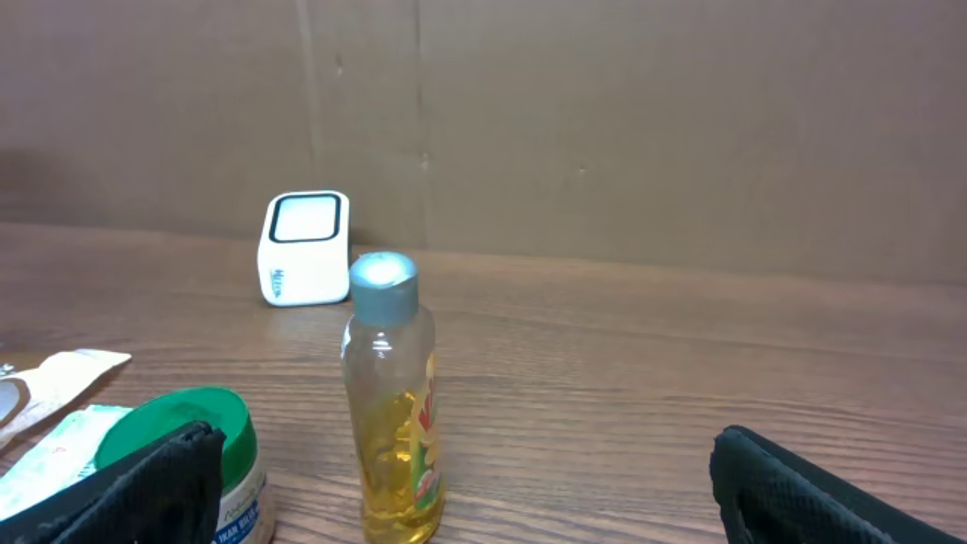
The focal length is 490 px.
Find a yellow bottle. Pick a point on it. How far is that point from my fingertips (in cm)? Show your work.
Where the fingertips would meet: at (478, 449), depth ≈ 9.5 cm
Yellow bottle: at (390, 334), depth ≈ 22.5 cm
Ahead = object depth - fingertip depth = 22.5 - 9.5 = 13.0 cm
Right of the fingertips ≈ -4.0 cm
Down from the fingertips ≈ -0.5 cm
Straight-line distance = √(ahead² + right² + down²) = √(13.0² + (-4.0)² + (-0.5)²) = 13.6 cm
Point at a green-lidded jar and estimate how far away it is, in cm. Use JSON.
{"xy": [213, 405], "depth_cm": 25.4}
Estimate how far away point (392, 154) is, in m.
0.614
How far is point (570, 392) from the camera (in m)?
0.394
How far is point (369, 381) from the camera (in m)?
0.229
